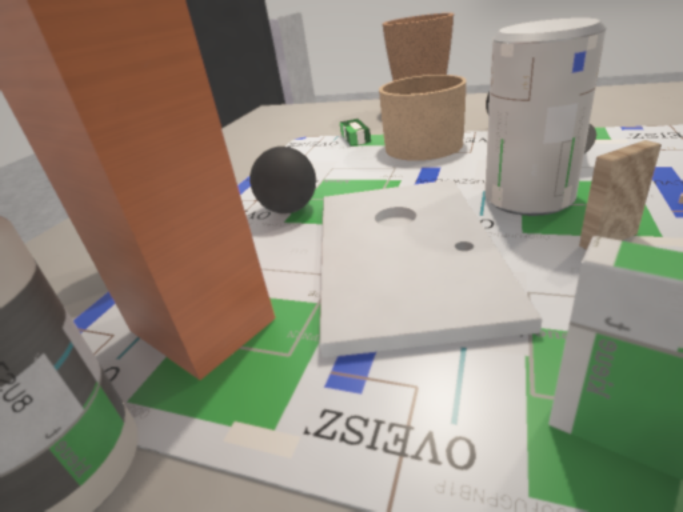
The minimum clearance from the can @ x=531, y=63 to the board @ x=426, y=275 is 0.7 in.
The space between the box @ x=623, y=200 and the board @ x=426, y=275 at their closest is 2.1 in.
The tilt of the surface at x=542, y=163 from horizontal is 90 degrees.
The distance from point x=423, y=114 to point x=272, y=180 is 6.7 in.
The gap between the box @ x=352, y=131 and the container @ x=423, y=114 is 1.0 in.
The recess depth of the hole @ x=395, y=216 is 0.3 in.
